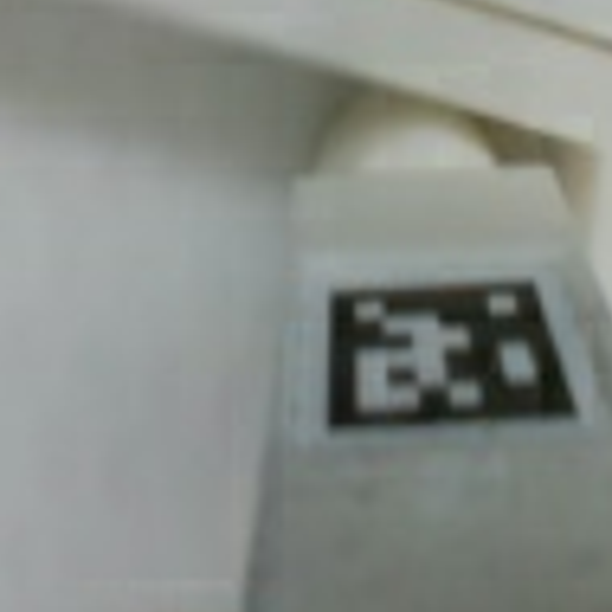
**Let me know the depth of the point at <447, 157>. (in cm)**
Its depth is about 12.5 centimetres.

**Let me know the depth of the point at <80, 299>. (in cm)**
Its depth is about 15.3 centimetres.

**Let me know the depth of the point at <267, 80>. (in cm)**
Its depth is about 14.8 centimetres.

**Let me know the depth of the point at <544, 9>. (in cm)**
Its depth is about 11.8 centimetres.

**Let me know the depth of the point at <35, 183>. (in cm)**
Its depth is about 15.0 centimetres.

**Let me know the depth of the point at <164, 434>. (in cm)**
Its depth is about 15.6 centimetres.

